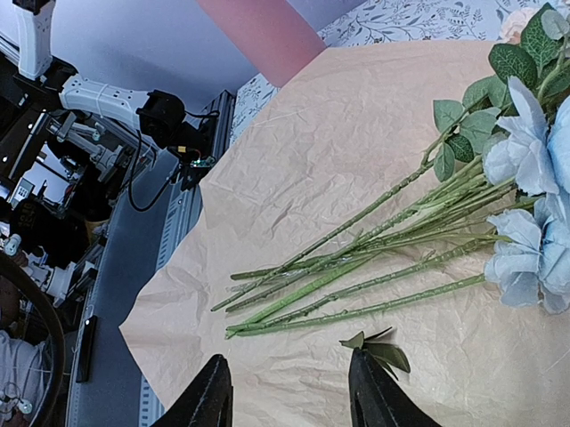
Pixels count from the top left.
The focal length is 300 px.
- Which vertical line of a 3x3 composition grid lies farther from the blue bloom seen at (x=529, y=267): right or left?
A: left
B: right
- A
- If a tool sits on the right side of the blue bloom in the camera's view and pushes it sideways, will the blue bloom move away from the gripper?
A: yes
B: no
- B
